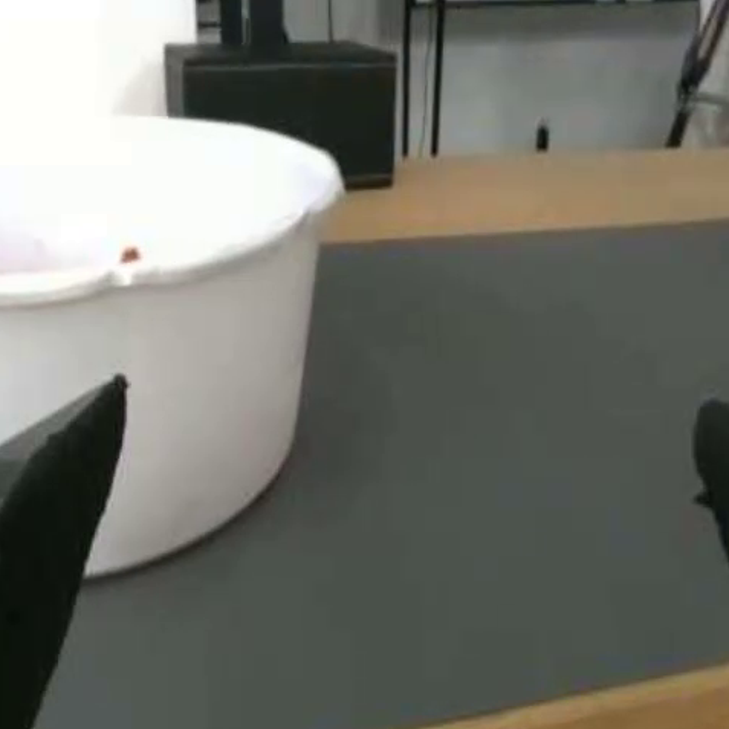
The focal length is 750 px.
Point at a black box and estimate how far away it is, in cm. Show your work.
Location: (329, 95)
Edge pixels: (170, 114), (395, 114)
Apparent size = 395 - 170 = 225 px
Physical size ≈ 20.9 cm
Depth = focal length * physical size / apparent size = 750 * 20.9 / 225 = 69.7 cm
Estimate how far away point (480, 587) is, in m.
0.279
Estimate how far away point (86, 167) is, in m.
0.414
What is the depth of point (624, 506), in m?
0.318
